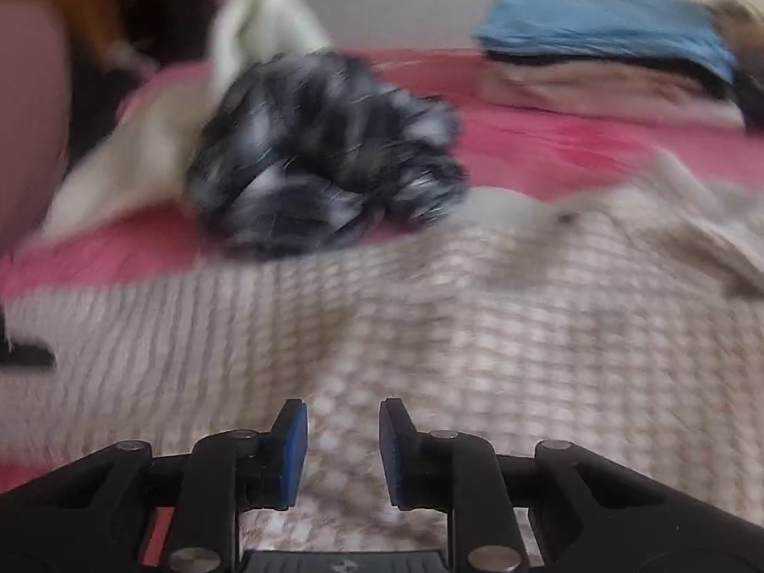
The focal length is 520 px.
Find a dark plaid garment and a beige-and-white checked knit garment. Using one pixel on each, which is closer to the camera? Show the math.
Dark plaid garment: at (313, 148), depth ≈ 34.7 cm
Beige-and-white checked knit garment: at (706, 338), depth ≈ 19.5 cm
Depths: 19.5 < 34.7
Answer: beige-and-white checked knit garment
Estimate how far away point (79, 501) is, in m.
0.070
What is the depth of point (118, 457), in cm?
8.0
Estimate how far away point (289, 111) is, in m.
0.338
